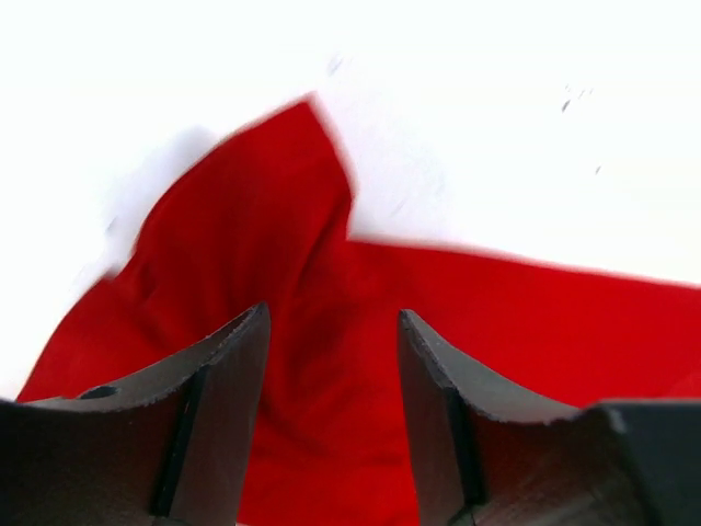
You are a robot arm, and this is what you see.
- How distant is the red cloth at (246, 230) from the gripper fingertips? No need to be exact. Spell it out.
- six centimetres
